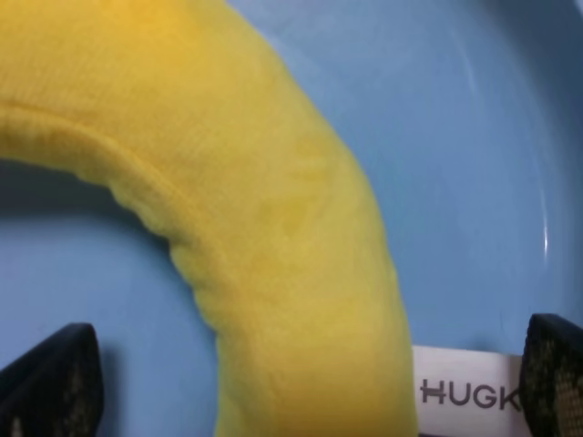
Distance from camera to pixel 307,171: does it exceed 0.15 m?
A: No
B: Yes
A
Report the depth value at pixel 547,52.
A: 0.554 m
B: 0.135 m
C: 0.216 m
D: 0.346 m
B
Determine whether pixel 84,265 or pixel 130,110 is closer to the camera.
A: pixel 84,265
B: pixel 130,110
B
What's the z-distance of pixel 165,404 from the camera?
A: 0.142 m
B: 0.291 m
A
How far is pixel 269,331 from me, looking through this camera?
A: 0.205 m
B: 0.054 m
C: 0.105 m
C
